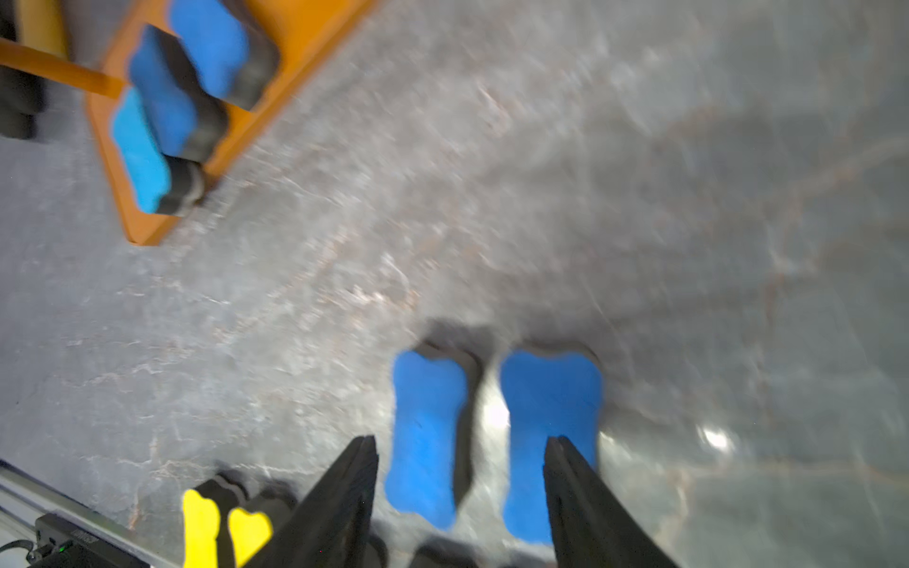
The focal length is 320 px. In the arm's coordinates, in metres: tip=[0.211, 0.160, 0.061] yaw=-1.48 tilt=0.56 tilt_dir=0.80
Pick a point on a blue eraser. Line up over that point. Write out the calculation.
Blue eraser: pixel (433, 375)
Spot straight below the gripper: (503, 389)
Offset right in the picture: about -0.025 m
Offset up in the picture: about 0.009 m
Picture right, in the arm's axes = (cos(yaw), sin(yaw)) = (cos(-1.48), sin(-1.48)) = (0.091, -0.996)
Picture up, in the arm's axes = (-sin(yaw), cos(yaw)) = (0.996, 0.091)
Move = offset right * picture right + offset up * picture up = -0.025 * (0.091, -0.996) + 0.009 * (0.996, 0.091) = (0.007, 0.026) m
Target = tip + move = (0.211, 0.160) + (0.007, 0.026) = (0.218, 0.186) m
Distance to move = sqrt(0.007^2 + 0.026^2) = 0.027 m
Lined up before the move (within 0.02 m)? 0.027 >= 0.02, so no
